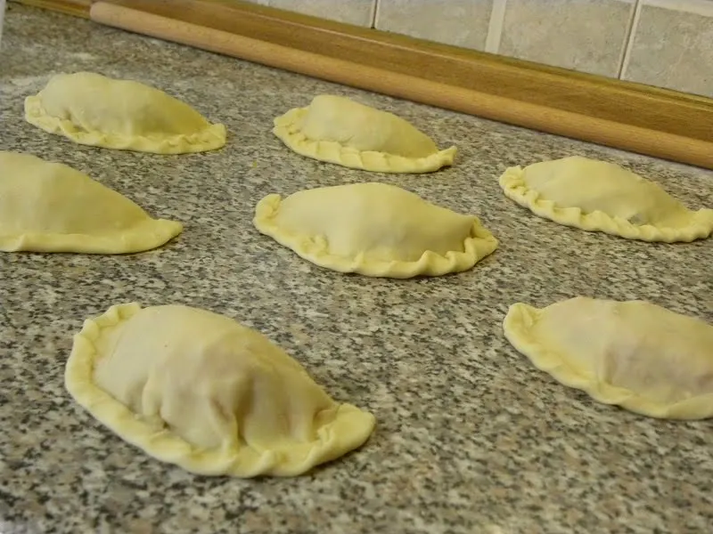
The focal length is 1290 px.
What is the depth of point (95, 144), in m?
0.980
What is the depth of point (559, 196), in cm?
96.7
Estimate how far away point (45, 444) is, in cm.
63.3
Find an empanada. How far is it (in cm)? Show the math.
Location: (207, 393)
Edge pixels: (73, 348), (359, 444)
Size in the image = √((359 − 73)² + (444 − 348)²) = 302 px
Physical size ≈ 15.5 cm
Distance = focal length × physical size / size in the image = 1290 × 15.5 / 302 = 66.2 cm
